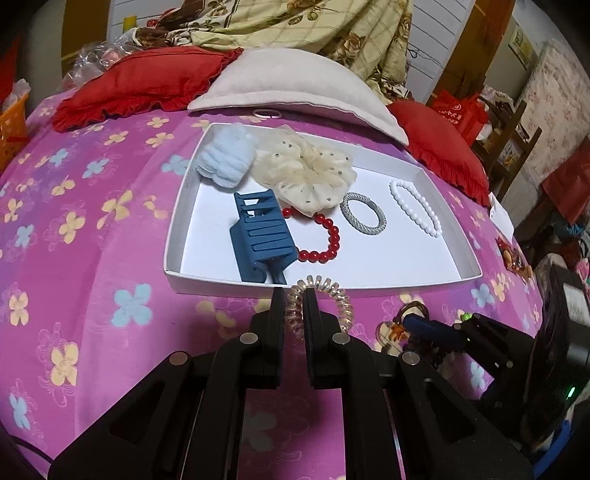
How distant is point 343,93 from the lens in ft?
1.123

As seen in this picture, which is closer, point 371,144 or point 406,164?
point 406,164

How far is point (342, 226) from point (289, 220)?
0.057 m

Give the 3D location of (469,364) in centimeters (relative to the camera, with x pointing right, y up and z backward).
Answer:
(19.8, -13.7, -16.7)

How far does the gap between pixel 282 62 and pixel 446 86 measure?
1228 mm

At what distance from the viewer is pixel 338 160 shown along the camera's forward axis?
0.256 m

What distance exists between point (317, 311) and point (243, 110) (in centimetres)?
37.3

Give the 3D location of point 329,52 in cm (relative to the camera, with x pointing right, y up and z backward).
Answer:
(15.1, 74.9, -66.0)

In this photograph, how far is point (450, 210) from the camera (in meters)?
0.272

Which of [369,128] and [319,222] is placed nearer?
[319,222]

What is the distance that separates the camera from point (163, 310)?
13.9 cm

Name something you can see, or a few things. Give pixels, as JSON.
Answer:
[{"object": "clear coiled hair tie", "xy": [321, 301]}]

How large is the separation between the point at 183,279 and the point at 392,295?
0.179 metres

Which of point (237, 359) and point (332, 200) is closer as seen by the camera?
point (237, 359)

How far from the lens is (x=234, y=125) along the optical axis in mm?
220

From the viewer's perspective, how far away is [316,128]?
1.220ft

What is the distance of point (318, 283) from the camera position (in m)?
0.133

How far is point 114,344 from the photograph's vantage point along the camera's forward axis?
11.1 cm
